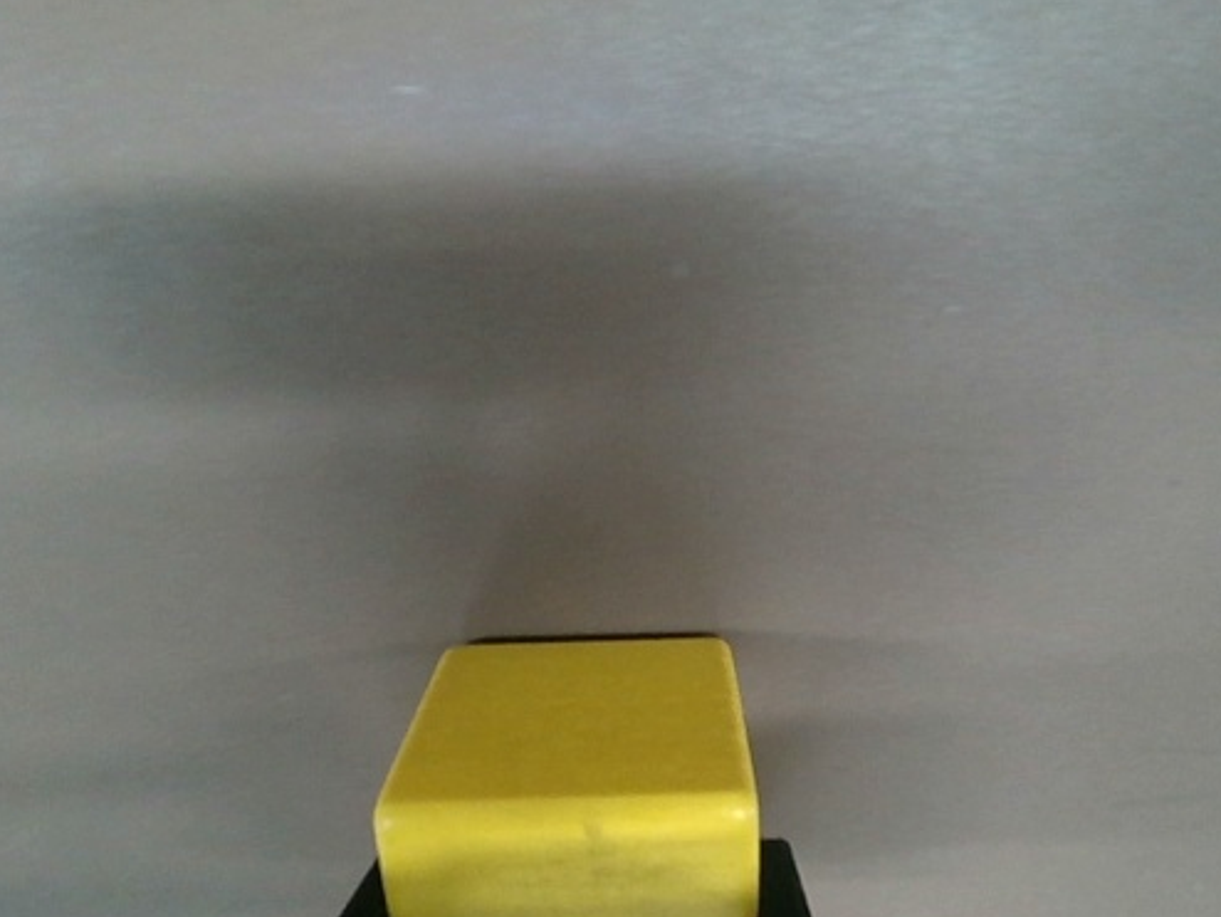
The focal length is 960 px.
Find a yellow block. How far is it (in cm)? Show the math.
Location: (569, 811)
Edge pixels: (382, 869), (758, 859)
Apparent span = sqrt((758 - 382)**2 + (869 - 859)**2) = 376 px
Real span ~ 4.8 cm
Distance = focal length * real span / apparent span = 960 * 4.8 / 376 = 12.3 cm
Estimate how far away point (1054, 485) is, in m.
0.15
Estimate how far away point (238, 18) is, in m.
0.13
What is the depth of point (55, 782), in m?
0.17
